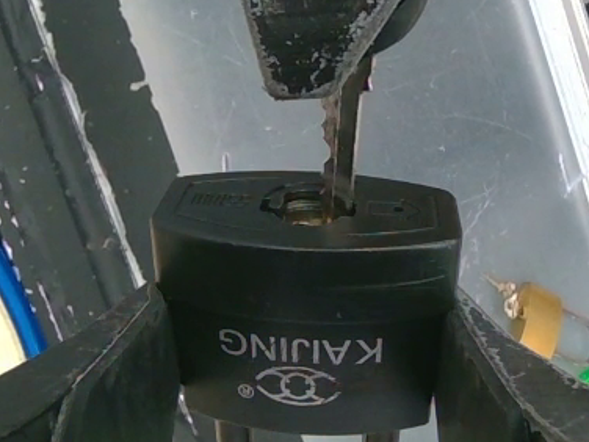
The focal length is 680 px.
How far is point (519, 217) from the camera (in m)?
0.607
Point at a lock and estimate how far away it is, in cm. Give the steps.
Location: (309, 300)
Endpoints: (168, 304), (451, 304)
Size in pixels = 451 − 168 = 283 px
Actual size ≈ 5.3 cm
Depth = focal length × actual size ÷ size in pixels = 680 × 5.3 ÷ 283 = 12.7 cm
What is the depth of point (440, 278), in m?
0.120
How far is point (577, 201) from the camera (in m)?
0.659
